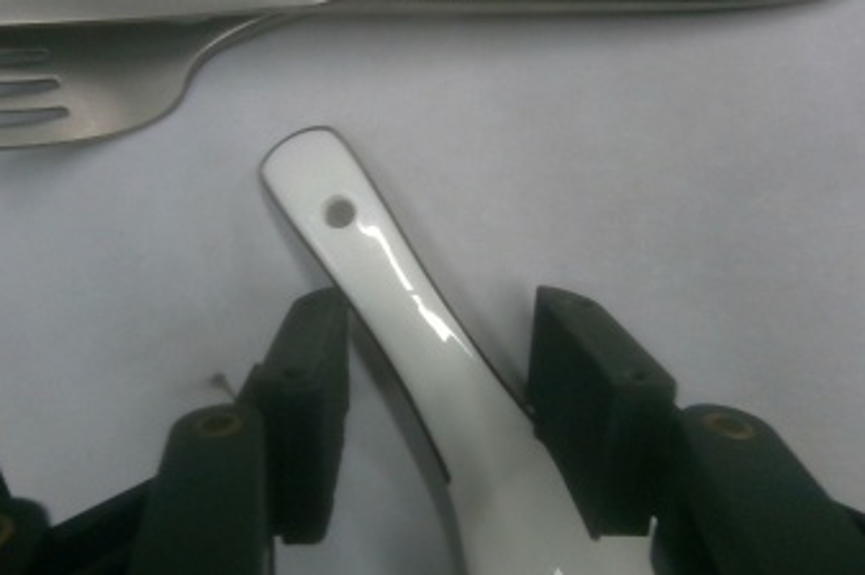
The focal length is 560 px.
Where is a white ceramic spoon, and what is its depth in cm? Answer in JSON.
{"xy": [535, 558], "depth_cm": 8.9}
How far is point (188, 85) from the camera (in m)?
0.110
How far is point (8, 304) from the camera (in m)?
0.108
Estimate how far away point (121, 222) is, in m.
0.109
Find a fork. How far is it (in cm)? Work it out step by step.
Position in the image: (70, 83)
Edge pixels: (64, 27), (69, 140)
Size in pixels = sqrt((69 - 64)^2 + (140 - 27)^2) = 113 px
Actual size ≈ 2.0 cm
Depth = focal length * actual size / size in pixels = 560 * 2.0 / 113 = 9.9 cm
